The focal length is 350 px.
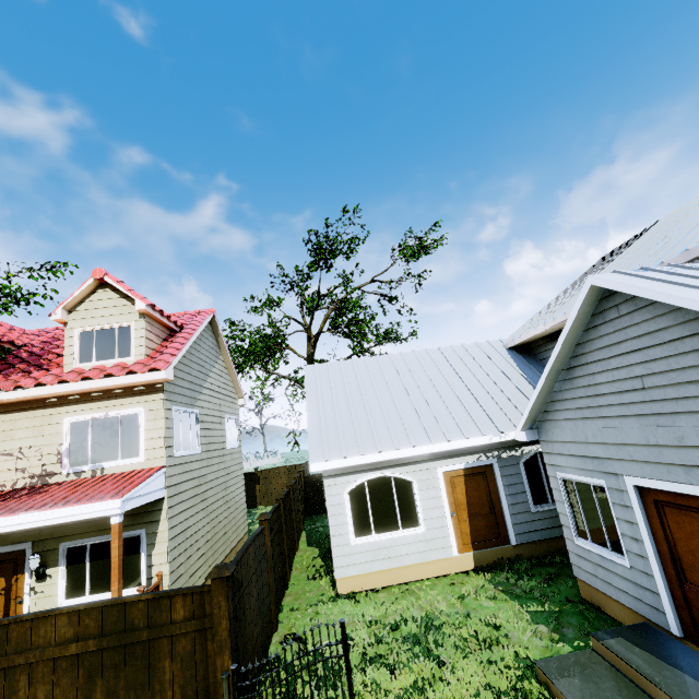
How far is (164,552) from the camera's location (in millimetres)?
8531

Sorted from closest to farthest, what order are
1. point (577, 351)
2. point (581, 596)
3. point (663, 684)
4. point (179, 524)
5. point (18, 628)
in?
1. point (663, 684)
2. point (18, 628)
3. point (577, 351)
4. point (581, 596)
5. point (179, 524)

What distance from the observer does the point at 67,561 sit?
8430 millimetres

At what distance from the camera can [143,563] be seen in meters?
8.45

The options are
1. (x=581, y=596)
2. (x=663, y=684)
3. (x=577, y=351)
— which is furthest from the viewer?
(x=581, y=596)

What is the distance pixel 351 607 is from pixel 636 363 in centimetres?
771

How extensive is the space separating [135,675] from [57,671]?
1033mm

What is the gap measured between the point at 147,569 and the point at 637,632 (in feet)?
32.3

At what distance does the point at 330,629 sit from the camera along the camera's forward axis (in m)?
7.60

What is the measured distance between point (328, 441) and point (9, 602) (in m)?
8.23

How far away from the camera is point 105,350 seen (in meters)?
9.64

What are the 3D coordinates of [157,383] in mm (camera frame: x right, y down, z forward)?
(-5189, 931, 9461)

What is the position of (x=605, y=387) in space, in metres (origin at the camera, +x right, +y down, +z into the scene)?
(4.29, 0.63, 5.86)

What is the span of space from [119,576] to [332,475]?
4952 millimetres

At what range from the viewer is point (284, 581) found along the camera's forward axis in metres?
9.83

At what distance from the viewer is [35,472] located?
8.79 meters

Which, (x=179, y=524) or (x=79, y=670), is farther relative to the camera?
(x=179, y=524)

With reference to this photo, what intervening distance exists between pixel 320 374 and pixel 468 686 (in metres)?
8.95

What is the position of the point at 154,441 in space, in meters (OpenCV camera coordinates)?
(-5.09, 2.41, 9.12)

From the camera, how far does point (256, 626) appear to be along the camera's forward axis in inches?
253

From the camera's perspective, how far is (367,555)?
9.12 m

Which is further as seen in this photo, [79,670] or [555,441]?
[555,441]

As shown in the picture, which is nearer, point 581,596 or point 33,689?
point 33,689
